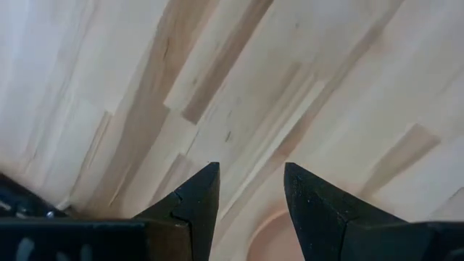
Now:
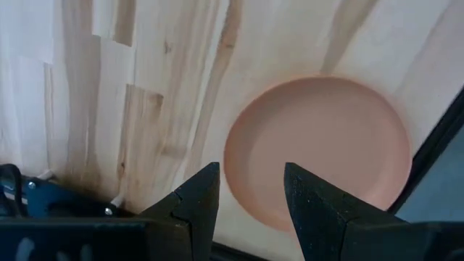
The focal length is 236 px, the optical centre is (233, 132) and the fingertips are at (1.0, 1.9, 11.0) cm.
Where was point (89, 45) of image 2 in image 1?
[156, 111]
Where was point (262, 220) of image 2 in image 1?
out of view
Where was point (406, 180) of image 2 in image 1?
out of view
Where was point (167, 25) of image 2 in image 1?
[236, 120]
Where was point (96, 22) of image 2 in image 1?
[170, 96]
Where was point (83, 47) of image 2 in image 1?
[149, 112]
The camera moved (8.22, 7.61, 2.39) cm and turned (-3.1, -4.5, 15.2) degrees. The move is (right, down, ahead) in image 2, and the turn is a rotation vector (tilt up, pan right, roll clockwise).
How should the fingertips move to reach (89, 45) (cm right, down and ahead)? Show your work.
Same point in image 1: (156, 111)
Lens distortion: small
Corrected for the turn = (156, 111) rotated by (3.1, 4.5, -15.2) degrees = (171, 117)
Disparity in x = 171 - 89 = 82 px
Pixels from centre = 171 - 233 = -62 px
Depth = (focal length × move right - pixels from centre × move ahead) / disparity = (236 × 8.22 - (-62) × 2.39) / 82 = (1939.92 - (-148.18)) / 82 = 2088.1 / 82 = 25.5 cm
Right of the camera ≈ -15.8 cm
Down from the camera ≈ -9.6 cm
Offset = (right, down, depth) - fingertips = (-15.8, -9.6, 25.5) - (1.0, 1.9, 11.0) = (-16.8, -11.5, 14.5) cm
Between the fingers? no
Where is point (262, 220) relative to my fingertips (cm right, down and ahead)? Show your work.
Same point in image 1: out of view, so can't triangulate
Depth ≈ 28.3 cm
Right of the camera = (x - centre x) × depth / focal length = (262 - 233) × 28.3 / 236 = 3.5 cm
Down from the camera = (y - centre y) × depth / focal length = (220 - 132) × 28.3 / 236 = 10.6 cm
Offset = (right, down, depth) - fingertips = (3.5, 10.6, 28.3) - (1.0, 1.9, 11.0) = (2.5, 8.7, 17.3) cm
Between the fingers? no
